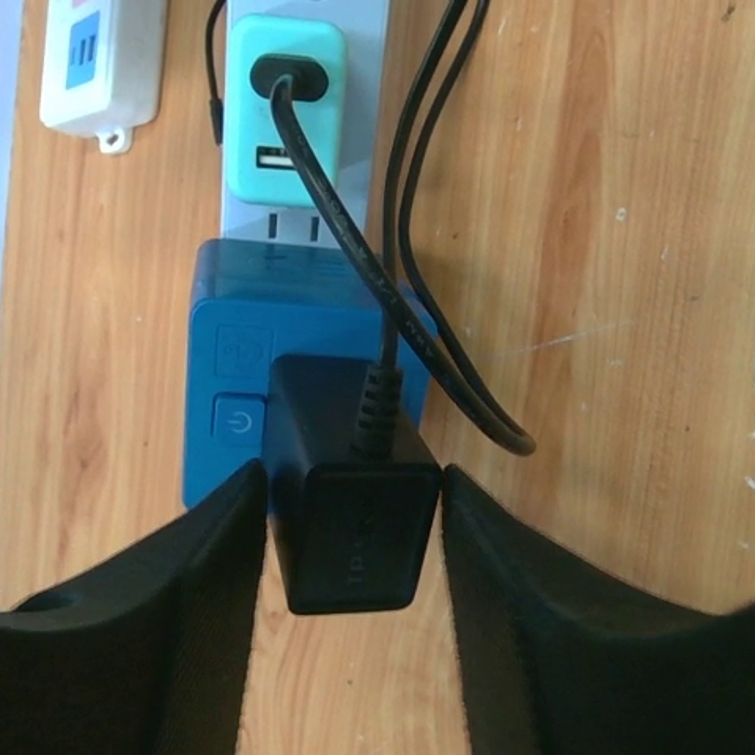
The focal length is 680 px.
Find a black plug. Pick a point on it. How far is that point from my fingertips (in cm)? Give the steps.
Where the fingertips would meet: at (351, 469), depth ≈ 14.9 cm
Black plug: at (349, 496), depth ≈ 12.5 cm
Forward = object depth - fingertip depth = 12.5 - 14.9 = -2.4 cm
Right of the fingertips ≈ 0.0 cm
Down from the fingertips ≈ 0.2 cm
Distance = √(forward² + right² + down²) = √((-2.4)² + 0.0² + 0.2²) = 2.4 cm
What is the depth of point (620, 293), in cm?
18.2
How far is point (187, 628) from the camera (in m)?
0.08
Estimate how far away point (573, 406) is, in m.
0.19
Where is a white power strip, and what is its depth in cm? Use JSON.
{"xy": [104, 32], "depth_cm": 32.7}
